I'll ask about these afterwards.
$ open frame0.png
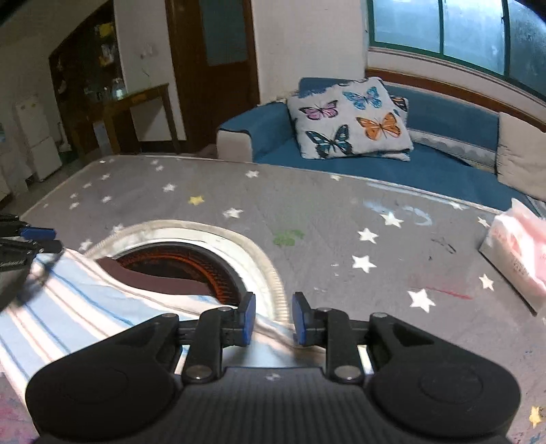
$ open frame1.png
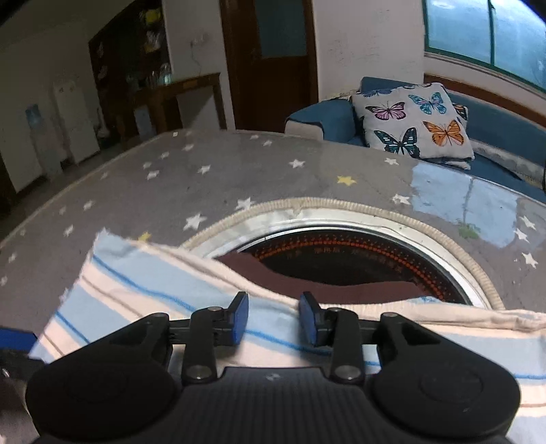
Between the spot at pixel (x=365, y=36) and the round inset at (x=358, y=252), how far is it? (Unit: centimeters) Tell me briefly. Best guess: 182.1 centimetres.
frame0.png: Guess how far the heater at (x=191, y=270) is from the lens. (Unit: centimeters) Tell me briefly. About 26.4 centimetres from the camera.
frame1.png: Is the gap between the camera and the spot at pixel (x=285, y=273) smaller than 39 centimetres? Yes.
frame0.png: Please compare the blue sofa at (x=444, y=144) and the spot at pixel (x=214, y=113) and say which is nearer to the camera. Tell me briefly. I'd say the blue sofa at (x=444, y=144).
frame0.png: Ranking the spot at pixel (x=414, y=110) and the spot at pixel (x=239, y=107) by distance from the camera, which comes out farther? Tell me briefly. The farther one is the spot at pixel (x=239, y=107).
